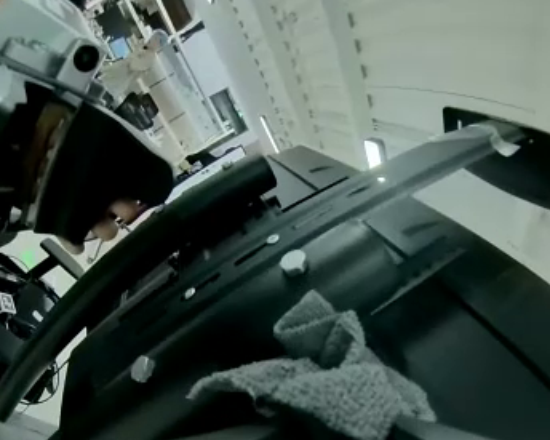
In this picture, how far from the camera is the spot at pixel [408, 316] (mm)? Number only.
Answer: 191
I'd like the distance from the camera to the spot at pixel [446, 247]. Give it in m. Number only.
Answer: 0.199
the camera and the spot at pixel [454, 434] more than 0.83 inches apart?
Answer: yes
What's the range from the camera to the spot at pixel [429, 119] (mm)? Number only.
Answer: 1611
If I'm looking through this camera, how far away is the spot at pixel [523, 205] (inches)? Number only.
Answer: 37.2
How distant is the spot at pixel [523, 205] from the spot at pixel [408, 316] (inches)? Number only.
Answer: 58.6
